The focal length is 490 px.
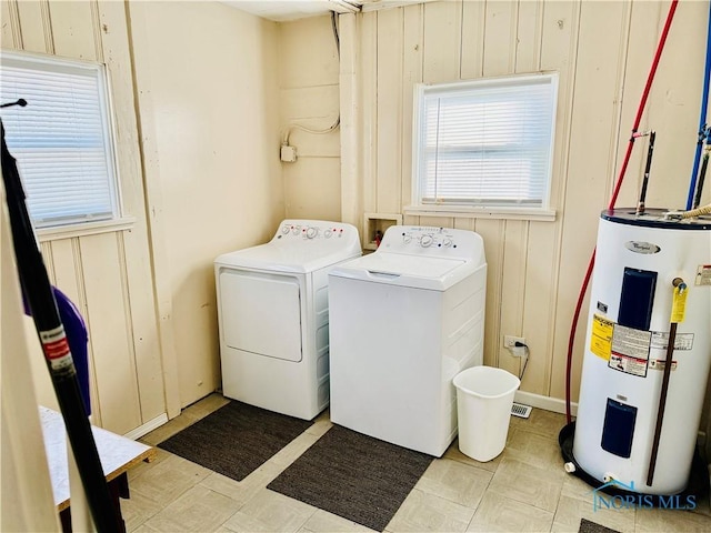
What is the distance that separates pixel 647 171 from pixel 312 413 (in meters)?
2.11

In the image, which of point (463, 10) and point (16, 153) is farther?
point (463, 10)

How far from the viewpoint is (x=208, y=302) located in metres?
3.06

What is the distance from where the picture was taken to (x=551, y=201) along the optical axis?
2699 millimetres

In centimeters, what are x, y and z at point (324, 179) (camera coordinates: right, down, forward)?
(-21, -61, 342)

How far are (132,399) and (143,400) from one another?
0.25 ft

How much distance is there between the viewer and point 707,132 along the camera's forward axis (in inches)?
79.4

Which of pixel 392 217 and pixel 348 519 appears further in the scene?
pixel 392 217

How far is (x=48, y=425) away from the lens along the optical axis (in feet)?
4.21

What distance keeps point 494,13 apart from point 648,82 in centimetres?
90

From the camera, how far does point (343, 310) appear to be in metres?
2.59

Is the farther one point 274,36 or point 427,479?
point 274,36

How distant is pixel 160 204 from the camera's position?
8.71 feet

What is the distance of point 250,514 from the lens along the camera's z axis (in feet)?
6.86

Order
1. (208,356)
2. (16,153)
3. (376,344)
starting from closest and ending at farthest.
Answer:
(16,153) → (376,344) → (208,356)

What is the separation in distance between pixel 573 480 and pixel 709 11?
86.1 inches

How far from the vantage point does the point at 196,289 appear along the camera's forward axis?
9.71 ft

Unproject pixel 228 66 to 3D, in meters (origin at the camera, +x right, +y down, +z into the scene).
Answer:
(-0.78, -1.23, 3.00)

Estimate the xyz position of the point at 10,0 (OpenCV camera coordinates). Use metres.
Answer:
(-1.36, -1.05, 1.92)

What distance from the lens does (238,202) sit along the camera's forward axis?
3.21m

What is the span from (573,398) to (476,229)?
3.70 feet

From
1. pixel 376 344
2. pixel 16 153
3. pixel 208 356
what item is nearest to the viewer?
pixel 16 153

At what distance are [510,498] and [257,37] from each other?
10.0ft
